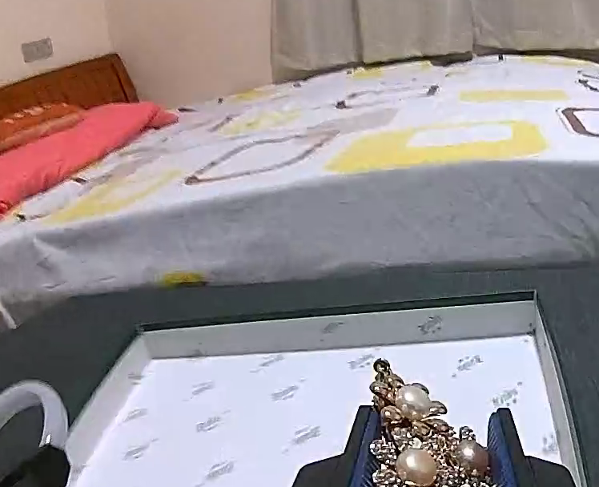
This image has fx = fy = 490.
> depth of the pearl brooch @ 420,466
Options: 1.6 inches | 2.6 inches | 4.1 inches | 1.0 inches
4.1 inches
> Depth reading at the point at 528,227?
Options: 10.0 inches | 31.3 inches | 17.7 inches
17.7 inches
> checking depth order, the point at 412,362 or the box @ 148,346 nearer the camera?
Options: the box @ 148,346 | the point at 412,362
the point at 412,362
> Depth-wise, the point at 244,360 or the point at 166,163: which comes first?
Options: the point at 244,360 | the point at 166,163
the point at 244,360
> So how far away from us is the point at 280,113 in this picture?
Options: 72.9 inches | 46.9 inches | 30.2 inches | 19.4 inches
46.9 inches
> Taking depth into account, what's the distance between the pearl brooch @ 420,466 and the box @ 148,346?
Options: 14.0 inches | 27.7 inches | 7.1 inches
14.0 inches
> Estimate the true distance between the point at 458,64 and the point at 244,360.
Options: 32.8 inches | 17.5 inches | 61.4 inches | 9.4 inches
61.4 inches
